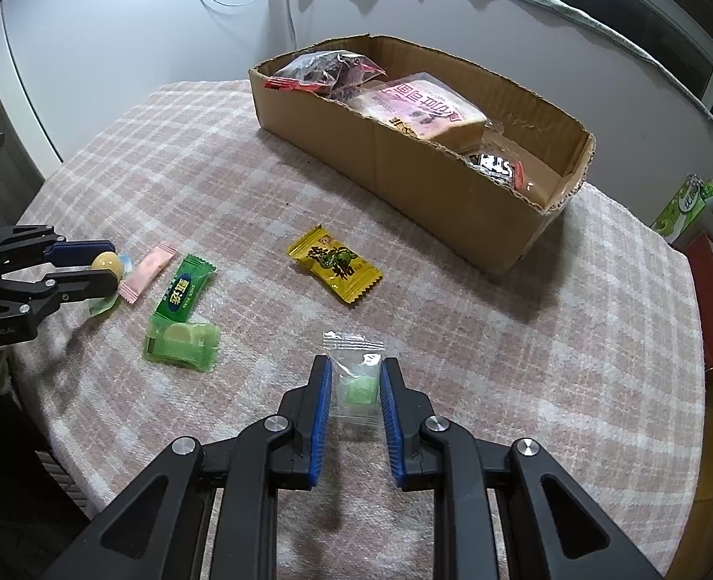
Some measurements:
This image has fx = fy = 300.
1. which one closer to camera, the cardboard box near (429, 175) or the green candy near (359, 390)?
green candy
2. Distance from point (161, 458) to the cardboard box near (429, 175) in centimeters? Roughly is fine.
16
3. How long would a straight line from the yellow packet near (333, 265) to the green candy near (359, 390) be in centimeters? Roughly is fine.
7
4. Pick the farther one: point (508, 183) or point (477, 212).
point (508, 183)
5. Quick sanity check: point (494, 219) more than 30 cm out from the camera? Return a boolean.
false
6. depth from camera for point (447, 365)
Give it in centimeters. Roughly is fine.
14
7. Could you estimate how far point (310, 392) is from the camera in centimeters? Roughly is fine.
9
